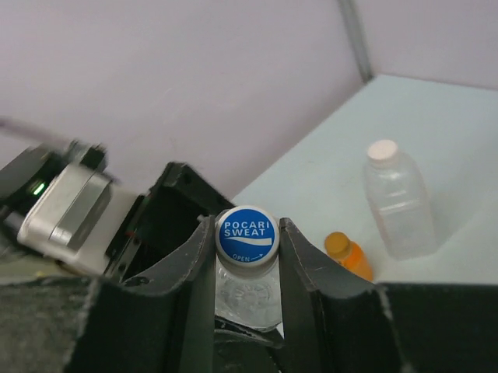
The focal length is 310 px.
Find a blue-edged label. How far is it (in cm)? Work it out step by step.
Position in the image: (257, 227)
Edges: (219, 235), (275, 235)
Size in the image = 275 − 219 = 56 px
Actual size ≈ 2.2 cm
Distance from the camera = focal length × actual size ÷ size in the image = 310 × 2.2 ÷ 56 = 12.2 cm
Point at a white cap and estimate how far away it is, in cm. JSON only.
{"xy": [383, 151], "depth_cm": 40.4}
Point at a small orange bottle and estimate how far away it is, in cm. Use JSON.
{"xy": [343, 250], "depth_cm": 46.6}
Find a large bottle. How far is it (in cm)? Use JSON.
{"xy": [394, 186], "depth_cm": 41.5}
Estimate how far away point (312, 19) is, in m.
0.82
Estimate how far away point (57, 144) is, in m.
0.67
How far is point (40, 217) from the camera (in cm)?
15.5
